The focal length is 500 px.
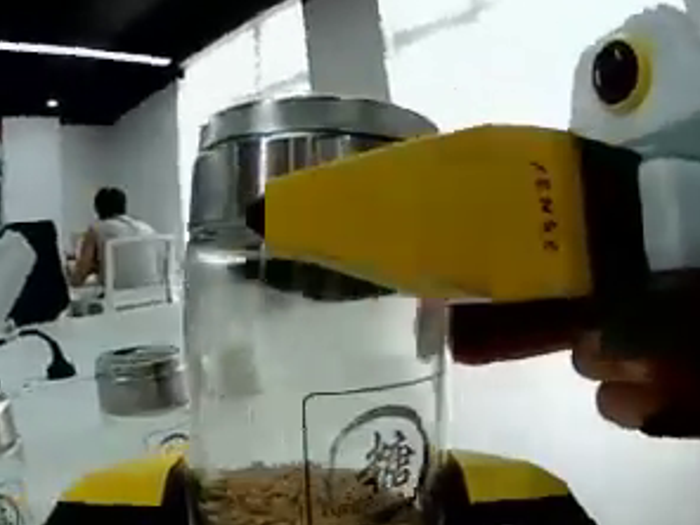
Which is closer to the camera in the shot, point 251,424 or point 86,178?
point 251,424

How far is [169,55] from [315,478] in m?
4.516

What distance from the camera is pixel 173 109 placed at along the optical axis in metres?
4.229

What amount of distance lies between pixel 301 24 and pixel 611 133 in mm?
3502

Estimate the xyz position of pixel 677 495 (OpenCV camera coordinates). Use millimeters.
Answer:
(152, 108, 174)

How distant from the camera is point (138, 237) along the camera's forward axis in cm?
252.0

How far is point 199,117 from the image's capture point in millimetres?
4033

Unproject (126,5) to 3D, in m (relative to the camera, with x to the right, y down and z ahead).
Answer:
(-1.718, -1.986, 3.212)

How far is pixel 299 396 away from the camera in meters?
0.082

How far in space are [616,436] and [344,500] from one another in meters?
0.239

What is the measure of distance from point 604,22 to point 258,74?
2.495m

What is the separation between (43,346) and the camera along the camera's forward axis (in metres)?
0.690

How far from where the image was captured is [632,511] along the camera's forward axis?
0.173 m

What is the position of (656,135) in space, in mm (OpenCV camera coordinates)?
(92, -36, 125)

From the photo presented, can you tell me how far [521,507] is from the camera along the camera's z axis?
8.5 cm

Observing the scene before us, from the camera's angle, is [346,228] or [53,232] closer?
[346,228]

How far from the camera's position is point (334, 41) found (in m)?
2.980

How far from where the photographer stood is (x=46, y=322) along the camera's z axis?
988 millimetres

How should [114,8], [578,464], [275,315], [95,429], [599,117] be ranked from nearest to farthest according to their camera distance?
[275,315] → [599,117] → [578,464] → [95,429] → [114,8]

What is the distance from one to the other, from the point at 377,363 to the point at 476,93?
8.745ft

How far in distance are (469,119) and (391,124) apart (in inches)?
104.29

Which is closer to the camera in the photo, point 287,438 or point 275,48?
point 287,438

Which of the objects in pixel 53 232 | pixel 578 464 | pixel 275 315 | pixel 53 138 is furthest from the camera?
pixel 53 138
